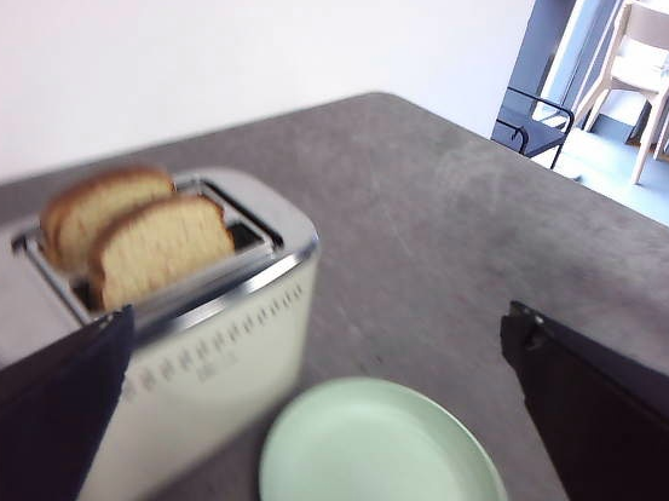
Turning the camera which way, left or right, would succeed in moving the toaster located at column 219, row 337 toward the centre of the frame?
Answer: left
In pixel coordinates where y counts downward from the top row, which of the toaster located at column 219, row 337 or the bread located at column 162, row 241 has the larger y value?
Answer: the toaster
